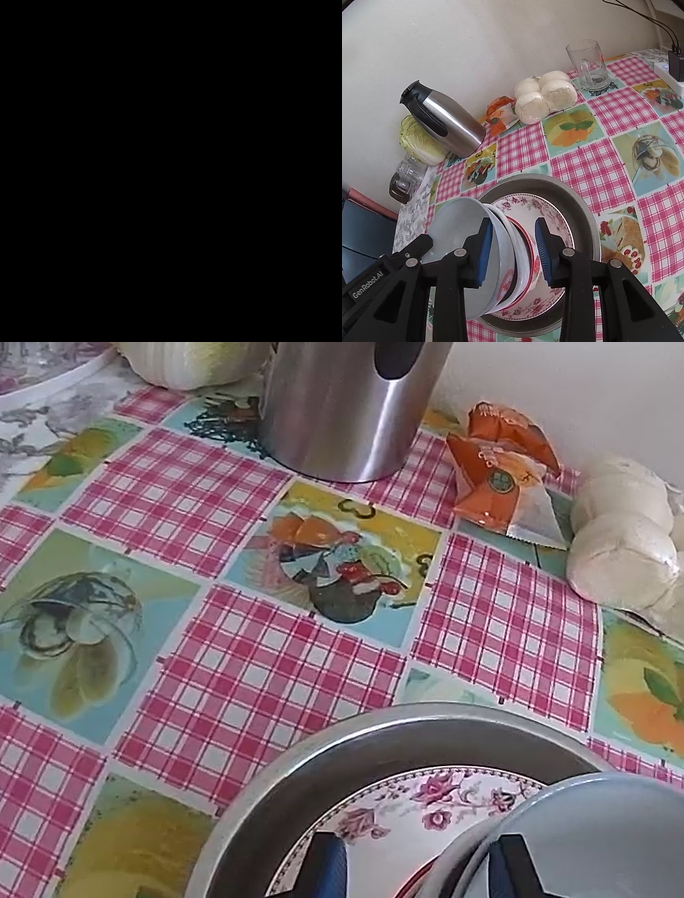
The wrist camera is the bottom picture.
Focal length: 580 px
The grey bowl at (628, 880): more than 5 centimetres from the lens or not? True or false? True.
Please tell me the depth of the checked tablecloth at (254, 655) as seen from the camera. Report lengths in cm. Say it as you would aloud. Thirty-one centimetres.
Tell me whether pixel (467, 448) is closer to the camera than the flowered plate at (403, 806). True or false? False.
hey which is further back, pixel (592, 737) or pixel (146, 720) Pixel (592, 737).
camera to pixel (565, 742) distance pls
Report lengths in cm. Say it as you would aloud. Twenty-five centimetres.
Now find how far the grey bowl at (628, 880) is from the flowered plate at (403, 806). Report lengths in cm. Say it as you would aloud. Eleven centimetres.
